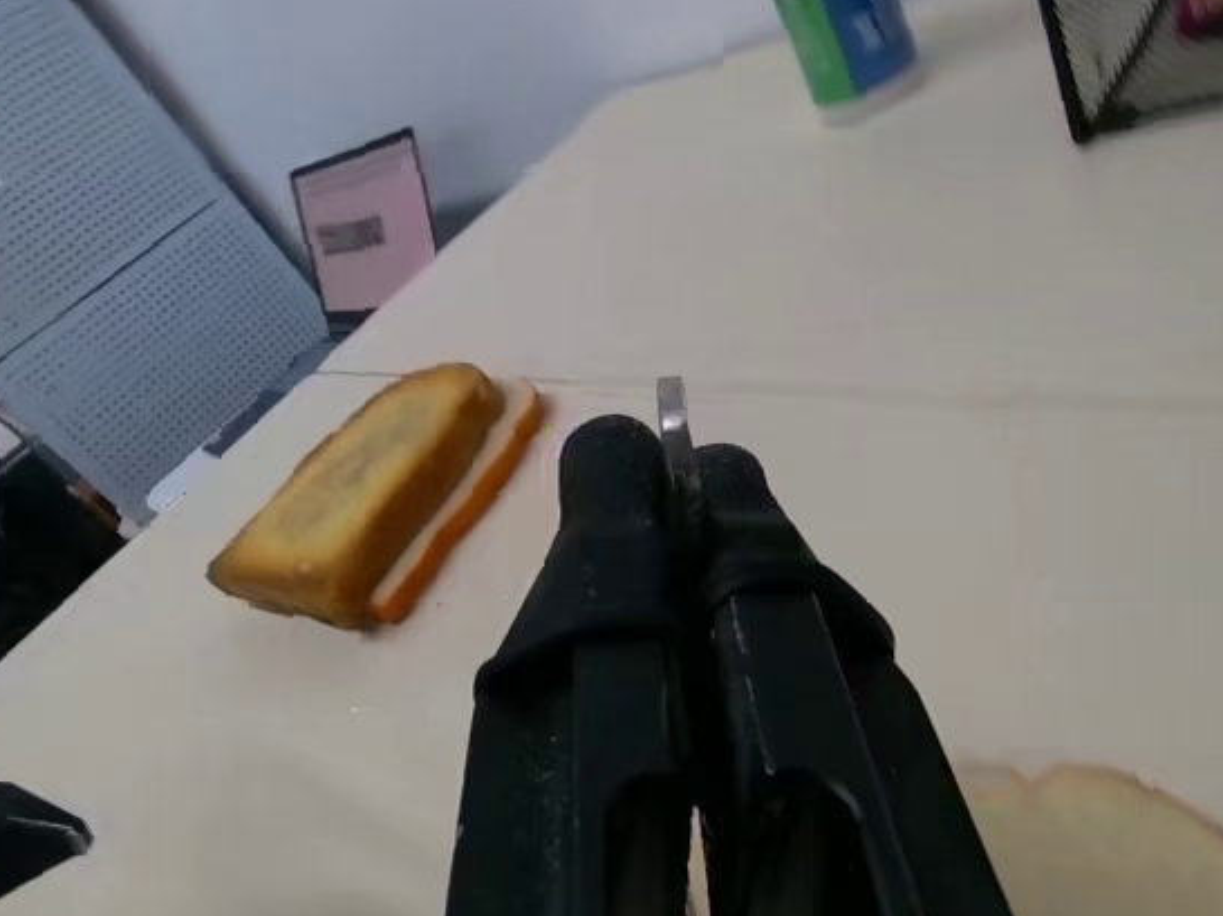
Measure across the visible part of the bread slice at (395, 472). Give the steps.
Physical size ~ 14.2 cm
Edge pixels: (274, 610), (483, 373)
Apparent size = sqrt((483 - 274)**2 + (610 - 373)**2) = 316 px
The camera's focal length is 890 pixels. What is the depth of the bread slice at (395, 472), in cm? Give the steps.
Distance = focal length * physical size / apparent size = 890 * 14.2 / 316 = 40.0 cm
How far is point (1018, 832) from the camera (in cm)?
16.7
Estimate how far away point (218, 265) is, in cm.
146.5
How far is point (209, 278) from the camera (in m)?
1.457
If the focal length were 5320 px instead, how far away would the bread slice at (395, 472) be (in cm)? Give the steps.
Distance = focal length * physical size / apparent size = 5320 * 14.2 / 316 = 239.1 cm
